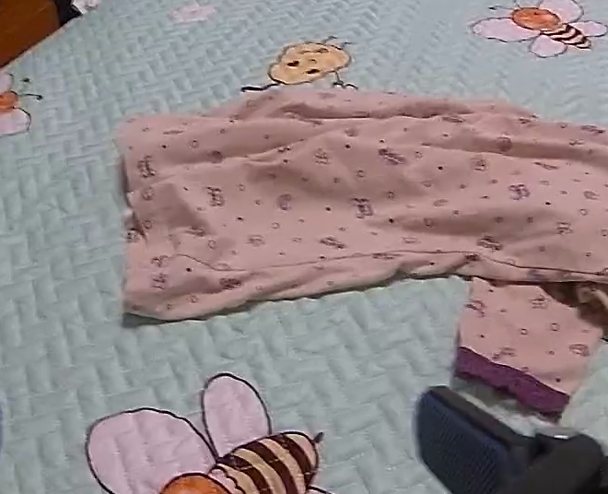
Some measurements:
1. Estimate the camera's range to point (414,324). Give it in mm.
489 mm
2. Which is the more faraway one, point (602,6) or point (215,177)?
Point (602,6)
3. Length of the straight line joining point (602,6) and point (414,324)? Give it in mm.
655 mm
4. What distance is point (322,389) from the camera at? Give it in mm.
449 mm
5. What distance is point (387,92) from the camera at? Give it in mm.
668 mm
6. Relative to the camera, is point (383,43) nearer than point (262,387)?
No
